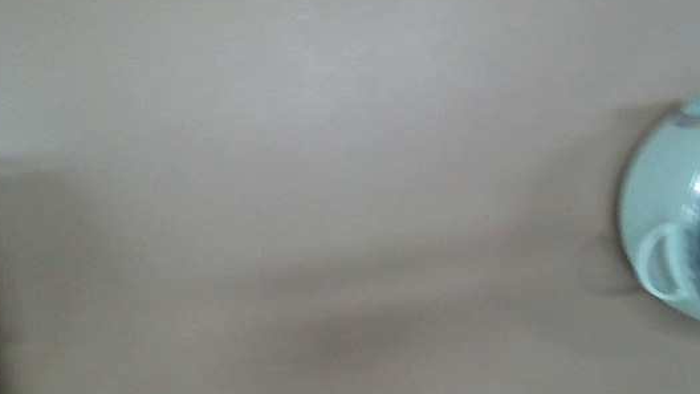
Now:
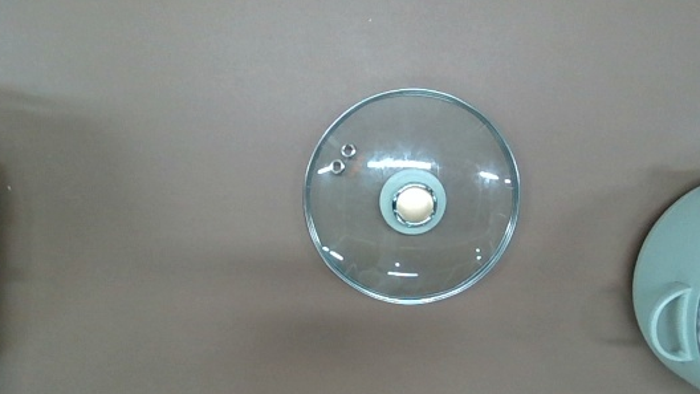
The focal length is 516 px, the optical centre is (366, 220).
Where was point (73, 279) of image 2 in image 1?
[67, 330]
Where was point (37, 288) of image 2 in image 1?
[34, 345]
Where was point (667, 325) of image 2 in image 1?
[659, 266]
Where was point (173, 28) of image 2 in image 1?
[111, 65]
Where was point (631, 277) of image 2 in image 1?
[619, 223]
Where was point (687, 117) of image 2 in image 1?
[644, 49]
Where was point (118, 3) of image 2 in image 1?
[53, 51]
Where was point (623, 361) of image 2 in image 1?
[628, 309]
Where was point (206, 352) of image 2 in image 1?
[209, 377]
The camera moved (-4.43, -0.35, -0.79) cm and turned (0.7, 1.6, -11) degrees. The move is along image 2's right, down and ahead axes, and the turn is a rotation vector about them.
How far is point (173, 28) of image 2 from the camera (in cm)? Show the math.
Same point in image 1: (111, 65)
Lens distortion: small
Without the rotation = (111, 65) rotated by (-0.7, -1.6, 11) degrees = (128, 22)
Parallax in x = 128 - 173 = -45 px
Pixels from centre = 128 - 366 = -238 px
Depth = (focal length * move right - pixels from centre * move ahead) / parallax = (516 * (-4.43) - (-238) * (-0.79)) / (-45) = (-2285.88 - 188.02) / (-45) = -2473.9 / (-45) = 55.0 cm
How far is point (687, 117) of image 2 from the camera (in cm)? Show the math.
Same point in image 1: (644, 49)
Lens distortion: small
Without the rotation = (644, 49) rotated by (-0.7, -1.6, 11) degrees = (651, 112)
Parallax in x = 651 - 687 = -36 px
Pixels from centre = 651 - 366 = 285 px
Depth = (focal length * move right - pixels from centre * move ahead) / parallax = (516 * (-4.43) - 285 * (-0.79)) / (-36) = (-2285.88 - (-225.15)) / (-36) = -2060.73 / (-36) = 57.2 cm
